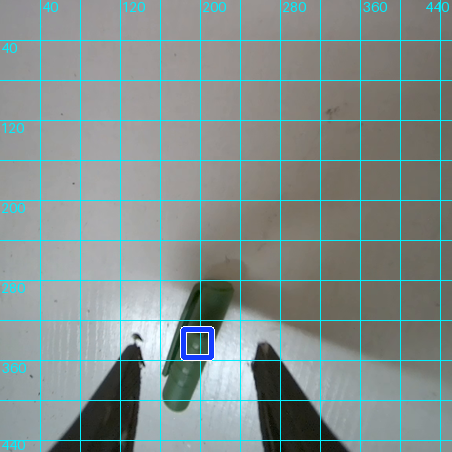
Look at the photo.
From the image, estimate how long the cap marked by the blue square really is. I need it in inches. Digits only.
2.3
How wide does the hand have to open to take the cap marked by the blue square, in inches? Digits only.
0.7
